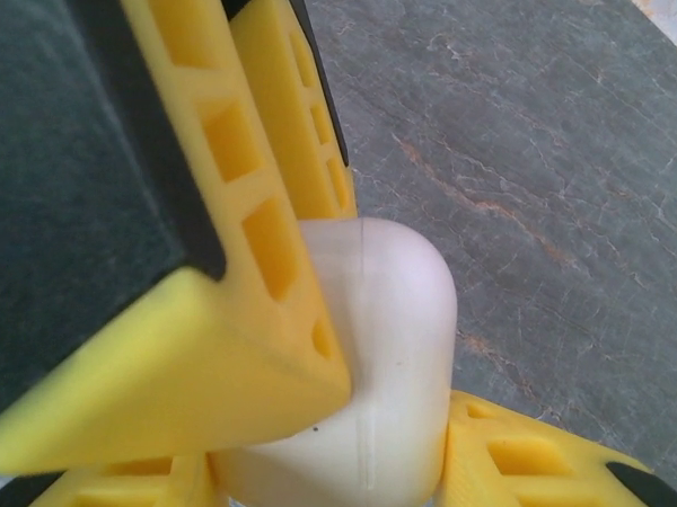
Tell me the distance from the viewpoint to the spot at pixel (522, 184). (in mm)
Depth: 363 mm.
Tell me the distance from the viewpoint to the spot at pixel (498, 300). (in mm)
Depth: 322 mm.
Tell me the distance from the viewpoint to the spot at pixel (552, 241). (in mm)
Depth: 343 mm.
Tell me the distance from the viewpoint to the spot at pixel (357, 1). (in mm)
Depth: 442 mm.
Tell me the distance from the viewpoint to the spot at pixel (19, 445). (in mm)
Depth: 42 mm.
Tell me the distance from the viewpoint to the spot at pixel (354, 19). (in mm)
Depth: 432 mm.
